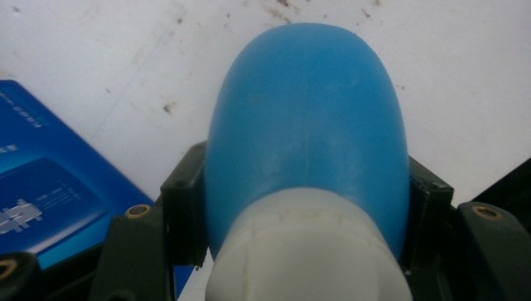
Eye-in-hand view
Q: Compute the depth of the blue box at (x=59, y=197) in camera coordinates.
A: 204 mm.
